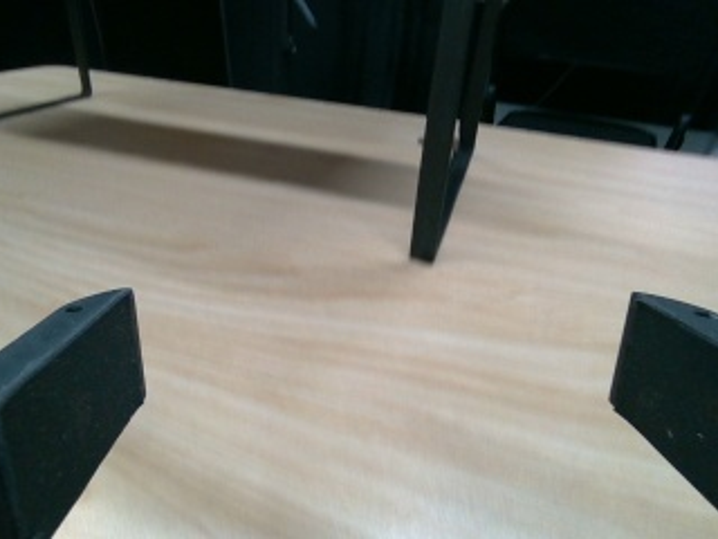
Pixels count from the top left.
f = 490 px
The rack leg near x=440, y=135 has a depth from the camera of 204 mm.
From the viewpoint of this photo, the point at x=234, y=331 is 176 mm away.
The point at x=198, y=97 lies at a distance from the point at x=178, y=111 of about 58 mm.
